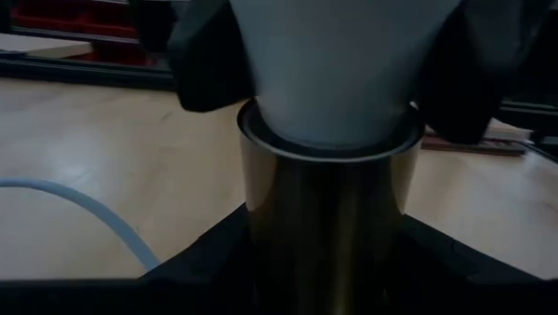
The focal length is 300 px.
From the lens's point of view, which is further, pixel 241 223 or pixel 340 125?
pixel 241 223

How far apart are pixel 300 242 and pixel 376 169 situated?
23mm

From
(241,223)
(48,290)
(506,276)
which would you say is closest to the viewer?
(48,290)

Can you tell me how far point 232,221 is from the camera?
86 millimetres

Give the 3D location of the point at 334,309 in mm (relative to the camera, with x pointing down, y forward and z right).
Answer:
(39, 75, 14)

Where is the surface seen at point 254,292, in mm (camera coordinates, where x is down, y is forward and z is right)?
(39, 86, -7)

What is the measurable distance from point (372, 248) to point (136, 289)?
0.051m

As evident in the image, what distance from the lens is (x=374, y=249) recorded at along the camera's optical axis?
0.227 ft

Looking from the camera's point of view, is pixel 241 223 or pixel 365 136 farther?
pixel 241 223

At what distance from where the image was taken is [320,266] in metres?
0.068

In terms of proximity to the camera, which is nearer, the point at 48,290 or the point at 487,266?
the point at 48,290

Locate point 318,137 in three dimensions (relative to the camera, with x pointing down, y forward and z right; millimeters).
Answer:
(-4, 60, 8)

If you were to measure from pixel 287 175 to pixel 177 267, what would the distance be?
2.9cm

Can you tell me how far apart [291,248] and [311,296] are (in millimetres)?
16

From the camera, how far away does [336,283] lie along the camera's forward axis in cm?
7.1

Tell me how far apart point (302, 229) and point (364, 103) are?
2.9cm

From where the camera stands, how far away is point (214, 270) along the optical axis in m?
0.060

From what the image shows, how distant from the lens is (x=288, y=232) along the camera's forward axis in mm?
66

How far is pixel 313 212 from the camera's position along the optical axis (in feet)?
0.203

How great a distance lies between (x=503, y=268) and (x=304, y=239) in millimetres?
41

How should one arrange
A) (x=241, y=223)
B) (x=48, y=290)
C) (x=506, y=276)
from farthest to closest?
1. (x=241, y=223)
2. (x=506, y=276)
3. (x=48, y=290)

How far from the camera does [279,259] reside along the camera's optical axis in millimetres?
71

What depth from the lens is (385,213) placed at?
0.213 ft
